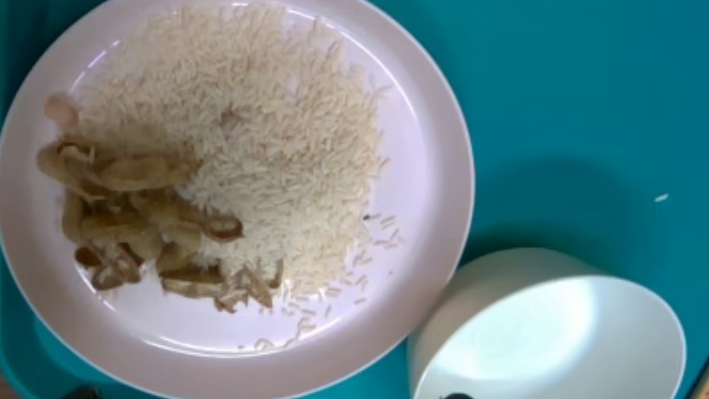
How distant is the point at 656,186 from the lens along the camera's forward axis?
0.283 metres

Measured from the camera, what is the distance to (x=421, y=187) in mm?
247

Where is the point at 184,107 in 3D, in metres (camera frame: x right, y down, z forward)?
(-0.063, -0.034, 0.208)

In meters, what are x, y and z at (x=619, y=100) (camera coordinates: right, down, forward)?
(0.110, -0.041, 0.262)

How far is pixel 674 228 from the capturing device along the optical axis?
296 millimetres

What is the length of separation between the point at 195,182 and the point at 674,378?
222mm

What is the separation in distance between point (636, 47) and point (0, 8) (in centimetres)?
24.3

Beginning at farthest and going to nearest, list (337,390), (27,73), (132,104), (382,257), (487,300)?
(337,390) > (382,257) > (487,300) > (132,104) > (27,73)

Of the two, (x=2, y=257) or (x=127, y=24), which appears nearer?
(x=127, y=24)

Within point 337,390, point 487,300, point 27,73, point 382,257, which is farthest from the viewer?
point 337,390

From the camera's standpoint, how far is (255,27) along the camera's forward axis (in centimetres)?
20.6

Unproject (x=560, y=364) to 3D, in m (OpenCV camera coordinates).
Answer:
(0.103, 0.084, 0.308)

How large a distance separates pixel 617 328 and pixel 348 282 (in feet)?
0.424

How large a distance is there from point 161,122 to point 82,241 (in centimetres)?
5.9

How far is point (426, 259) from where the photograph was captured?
255 mm

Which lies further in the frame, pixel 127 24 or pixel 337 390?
pixel 337 390

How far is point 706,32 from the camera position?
0.848 feet

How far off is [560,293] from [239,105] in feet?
0.584

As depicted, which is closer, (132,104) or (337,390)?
(132,104)

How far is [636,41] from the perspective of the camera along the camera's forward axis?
0.830 feet

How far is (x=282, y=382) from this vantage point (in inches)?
10.32

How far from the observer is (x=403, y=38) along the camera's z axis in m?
0.208

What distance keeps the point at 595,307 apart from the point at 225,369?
0.585 ft
